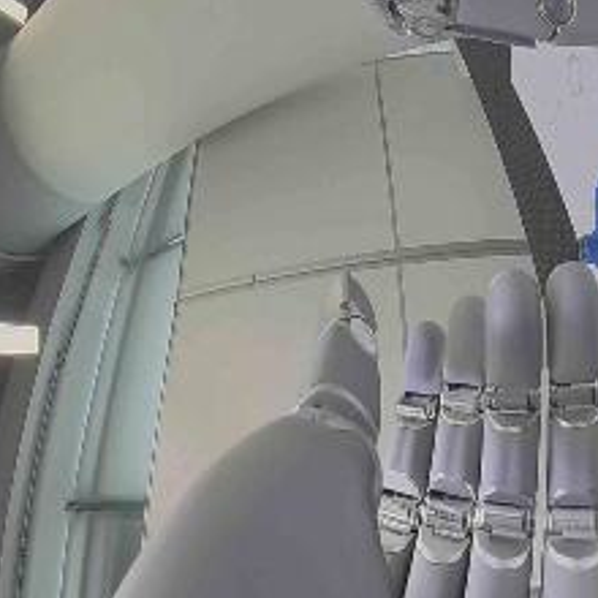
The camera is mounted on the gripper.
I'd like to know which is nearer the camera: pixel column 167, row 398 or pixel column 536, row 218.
Pixel column 536, row 218.
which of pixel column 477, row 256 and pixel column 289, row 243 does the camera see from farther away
Pixel column 289, row 243.
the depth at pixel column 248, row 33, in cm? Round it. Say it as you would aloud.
One hundred fifteen centimetres.
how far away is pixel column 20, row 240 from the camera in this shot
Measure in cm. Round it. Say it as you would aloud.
One hundred sixty centimetres.
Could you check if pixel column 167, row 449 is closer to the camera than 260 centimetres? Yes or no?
Yes.
